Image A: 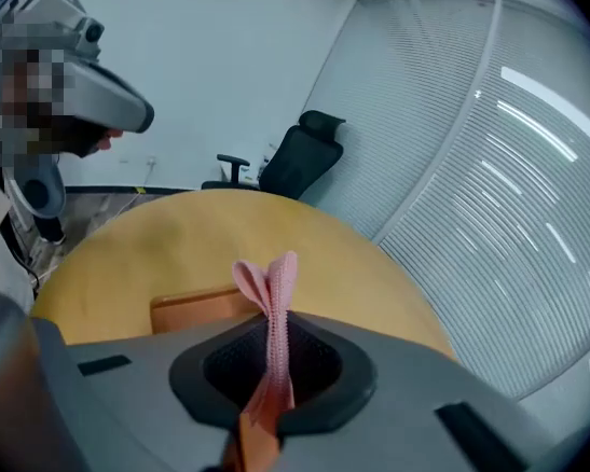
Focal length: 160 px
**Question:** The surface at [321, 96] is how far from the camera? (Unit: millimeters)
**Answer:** 1063

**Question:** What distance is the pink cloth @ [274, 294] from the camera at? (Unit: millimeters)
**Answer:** 98

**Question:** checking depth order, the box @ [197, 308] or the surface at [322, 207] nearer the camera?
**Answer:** box @ [197, 308]

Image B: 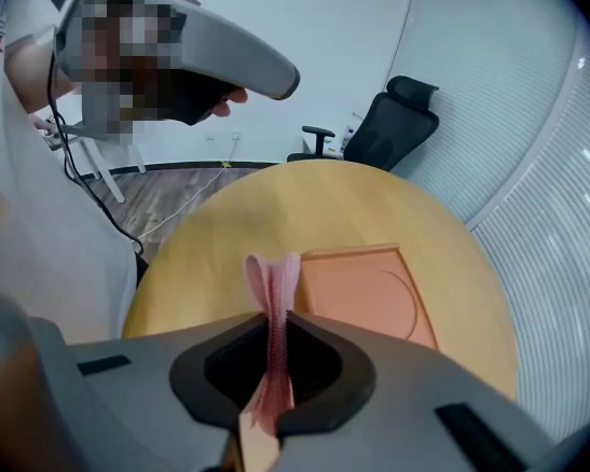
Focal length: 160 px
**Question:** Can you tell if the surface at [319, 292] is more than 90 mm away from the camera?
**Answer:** Yes

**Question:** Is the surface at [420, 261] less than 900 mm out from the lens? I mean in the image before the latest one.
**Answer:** Yes

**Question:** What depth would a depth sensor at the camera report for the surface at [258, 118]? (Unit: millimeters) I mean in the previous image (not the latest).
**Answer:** 1301

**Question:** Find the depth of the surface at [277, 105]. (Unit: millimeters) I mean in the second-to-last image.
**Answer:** 1284

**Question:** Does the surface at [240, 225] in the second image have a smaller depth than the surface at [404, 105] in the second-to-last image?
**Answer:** Yes

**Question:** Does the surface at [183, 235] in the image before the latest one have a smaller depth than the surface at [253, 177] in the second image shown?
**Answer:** Yes

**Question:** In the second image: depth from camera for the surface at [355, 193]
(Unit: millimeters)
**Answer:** 410

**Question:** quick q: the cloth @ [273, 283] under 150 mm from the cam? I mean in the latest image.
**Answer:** Yes

